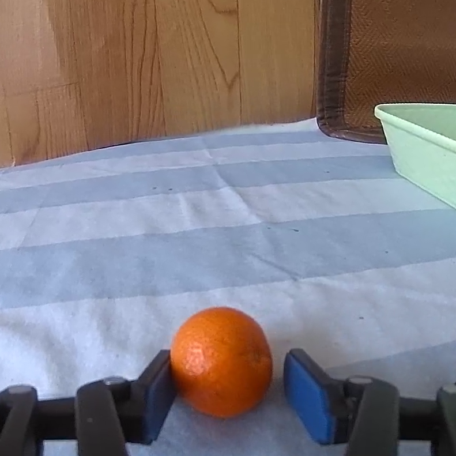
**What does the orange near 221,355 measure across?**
3.2 cm

